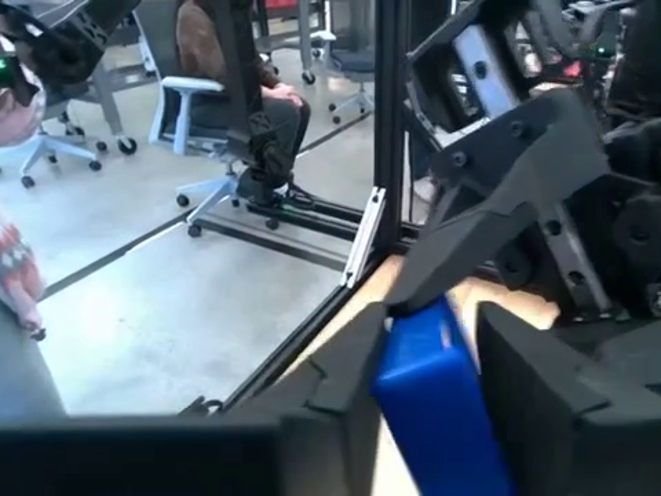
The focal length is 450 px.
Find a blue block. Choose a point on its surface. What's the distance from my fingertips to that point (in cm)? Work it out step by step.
Where the fingertips would meet: pixel (437, 321), depth ~ 10.9 cm
Blue block: pixel (426, 390), depth ~ 7.9 cm
Ahead = object depth - fingertip depth = 7.9 - 10.9 = -3.0 cm
Right of the fingertips ~ -0.5 cm
Down from the fingertips ~ 0.7 cm
Distance = sqrt(ahead**2 + right**2 + down**2) = sqrt((-3.0)**2 + (-0.5)**2 + 0.7**2) = 3.1 cm
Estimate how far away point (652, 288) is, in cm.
15.4
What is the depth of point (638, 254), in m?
0.152
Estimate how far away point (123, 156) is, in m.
3.250
